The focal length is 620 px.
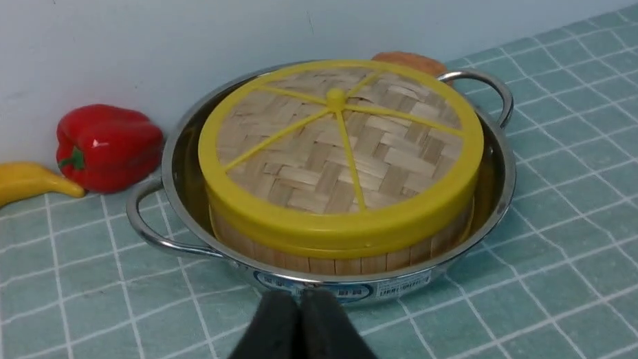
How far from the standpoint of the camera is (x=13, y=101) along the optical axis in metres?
0.513

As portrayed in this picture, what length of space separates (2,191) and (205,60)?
214mm

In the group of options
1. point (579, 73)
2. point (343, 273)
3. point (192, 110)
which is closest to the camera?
point (343, 273)

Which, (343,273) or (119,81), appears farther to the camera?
(119,81)

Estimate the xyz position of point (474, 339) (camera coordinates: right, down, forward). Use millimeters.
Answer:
(109, 113, 444)

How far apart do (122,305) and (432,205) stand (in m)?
0.235

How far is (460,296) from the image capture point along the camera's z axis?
471mm

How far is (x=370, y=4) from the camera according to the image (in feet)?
2.101

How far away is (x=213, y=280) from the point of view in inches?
18.68

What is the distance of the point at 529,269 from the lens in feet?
1.620

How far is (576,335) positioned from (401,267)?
137mm

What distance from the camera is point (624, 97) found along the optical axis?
67.9 cm

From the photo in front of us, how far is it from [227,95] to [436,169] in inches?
8.08

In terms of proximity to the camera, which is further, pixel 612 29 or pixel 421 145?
pixel 612 29

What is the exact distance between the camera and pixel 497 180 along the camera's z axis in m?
0.475

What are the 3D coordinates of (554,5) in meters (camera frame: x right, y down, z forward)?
(0.282, -0.209, 0.767)

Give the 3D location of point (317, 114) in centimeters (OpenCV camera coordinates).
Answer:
(-0.1, -4.8, 46.1)

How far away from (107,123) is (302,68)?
0.173 meters

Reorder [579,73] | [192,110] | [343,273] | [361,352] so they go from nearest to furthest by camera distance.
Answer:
[361,352] → [343,273] → [192,110] → [579,73]

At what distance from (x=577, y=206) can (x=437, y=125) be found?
0.168m

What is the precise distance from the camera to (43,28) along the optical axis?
490 mm

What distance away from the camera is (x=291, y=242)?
16.07 inches

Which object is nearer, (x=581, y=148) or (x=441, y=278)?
(x=441, y=278)
